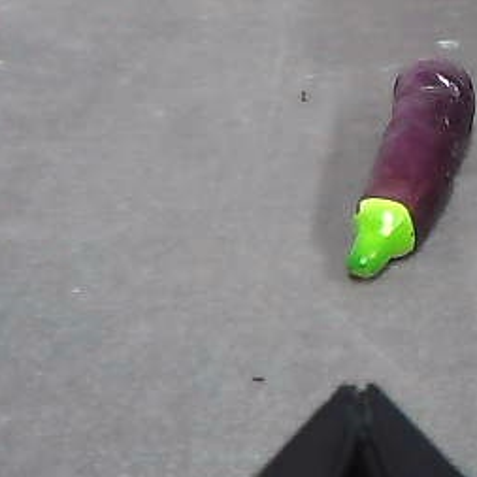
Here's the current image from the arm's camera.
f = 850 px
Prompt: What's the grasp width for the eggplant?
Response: 1.5 in

